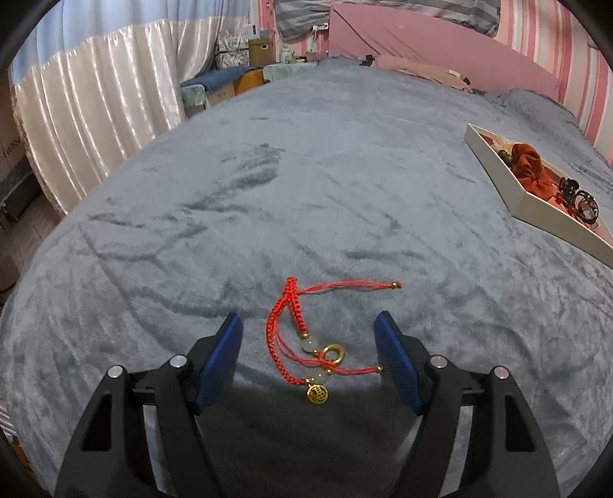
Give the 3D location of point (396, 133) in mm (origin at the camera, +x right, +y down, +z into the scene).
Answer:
(132, -176, 303)

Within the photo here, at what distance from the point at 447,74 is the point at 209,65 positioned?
1782 millimetres

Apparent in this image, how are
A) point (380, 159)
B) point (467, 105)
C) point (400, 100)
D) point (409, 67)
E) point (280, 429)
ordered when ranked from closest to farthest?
point (280, 429), point (380, 159), point (400, 100), point (467, 105), point (409, 67)

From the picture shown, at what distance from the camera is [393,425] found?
0.085m

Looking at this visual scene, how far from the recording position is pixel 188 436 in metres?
0.040

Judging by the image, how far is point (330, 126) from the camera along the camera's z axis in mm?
303

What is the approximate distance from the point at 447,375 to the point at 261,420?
0.082m

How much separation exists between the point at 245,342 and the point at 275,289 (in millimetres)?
36

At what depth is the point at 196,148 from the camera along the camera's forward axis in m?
0.271

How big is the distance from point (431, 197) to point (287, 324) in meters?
0.174

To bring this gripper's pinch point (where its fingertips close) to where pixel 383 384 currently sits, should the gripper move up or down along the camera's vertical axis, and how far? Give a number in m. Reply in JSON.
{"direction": "down", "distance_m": 0.031}

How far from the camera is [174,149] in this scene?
28.0 centimetres

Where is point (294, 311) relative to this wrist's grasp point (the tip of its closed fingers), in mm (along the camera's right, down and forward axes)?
(-7, -4, -11)

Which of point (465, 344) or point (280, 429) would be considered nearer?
point (280, 429)

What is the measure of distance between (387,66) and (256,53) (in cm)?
107.6

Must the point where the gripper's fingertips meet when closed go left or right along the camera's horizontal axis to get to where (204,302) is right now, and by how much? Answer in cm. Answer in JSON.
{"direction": "left", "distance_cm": 6.2}

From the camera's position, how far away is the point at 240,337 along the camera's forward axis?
0.355 feet

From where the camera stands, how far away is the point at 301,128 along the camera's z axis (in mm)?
297

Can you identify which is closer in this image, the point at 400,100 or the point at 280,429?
the point at 280,429

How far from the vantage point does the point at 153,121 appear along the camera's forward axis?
0.948 meters

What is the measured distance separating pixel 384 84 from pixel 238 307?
0.851 meters

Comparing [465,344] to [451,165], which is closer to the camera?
[465,344]

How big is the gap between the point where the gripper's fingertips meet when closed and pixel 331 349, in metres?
0.027

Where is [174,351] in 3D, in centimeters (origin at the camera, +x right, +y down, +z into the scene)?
(-7.3, 5.5, 10.7)

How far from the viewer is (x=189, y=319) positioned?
0.121m

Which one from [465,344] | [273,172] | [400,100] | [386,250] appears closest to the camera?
[465,344]

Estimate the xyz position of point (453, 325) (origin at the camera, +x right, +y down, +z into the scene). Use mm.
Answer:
(88, 45, 118)
